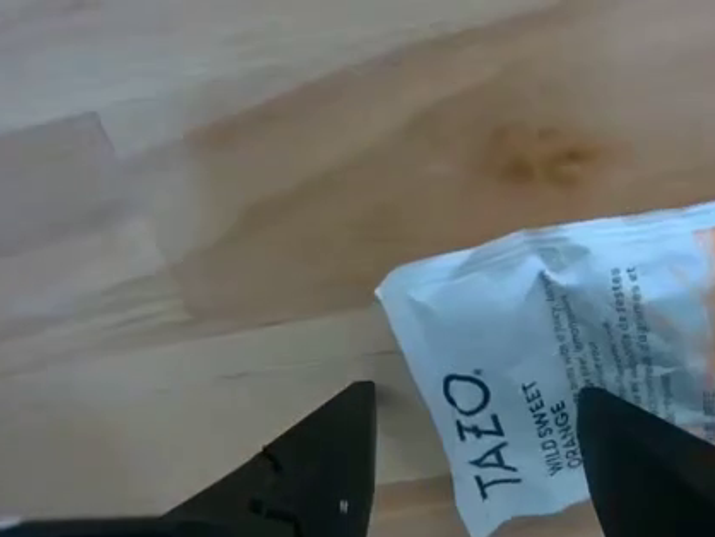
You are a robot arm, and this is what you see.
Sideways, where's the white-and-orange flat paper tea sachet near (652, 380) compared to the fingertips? right: 3.0 cm
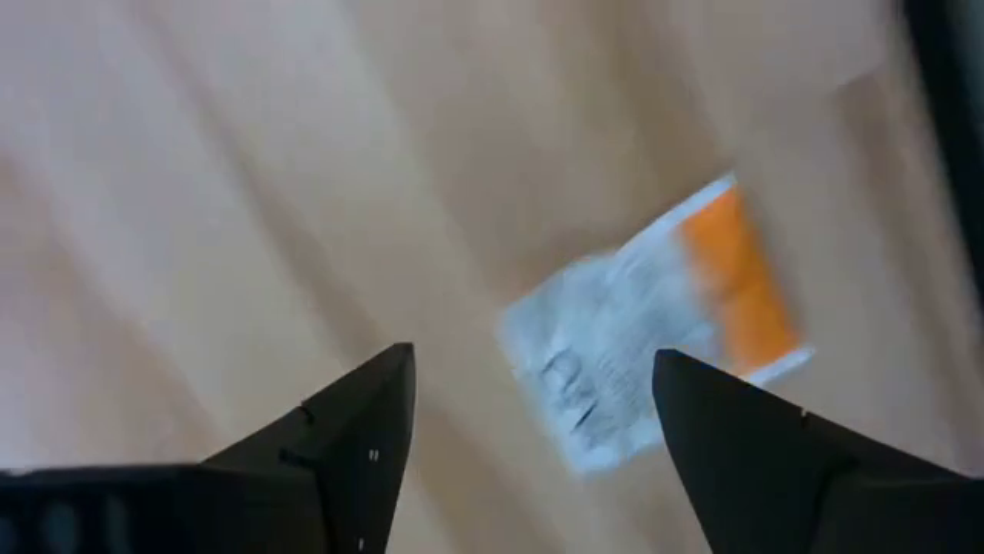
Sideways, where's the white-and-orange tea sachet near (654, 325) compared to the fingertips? right: 3.8 cm
